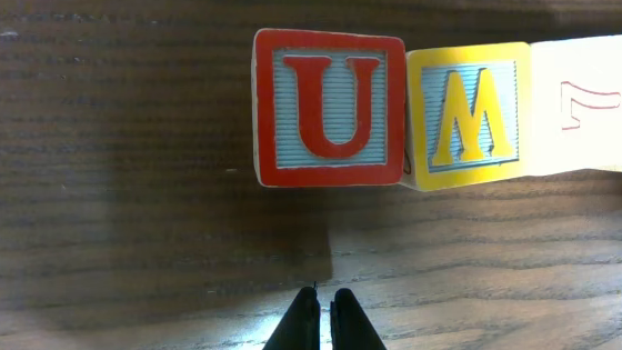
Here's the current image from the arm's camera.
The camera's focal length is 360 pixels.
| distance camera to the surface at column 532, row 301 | 124 millimetres |
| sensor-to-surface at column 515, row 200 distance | 118 millimetres |
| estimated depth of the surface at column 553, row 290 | 125 millimetres |
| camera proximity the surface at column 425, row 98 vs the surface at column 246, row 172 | the surface at column 425, row 98 |
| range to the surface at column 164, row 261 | 100 millimetres |
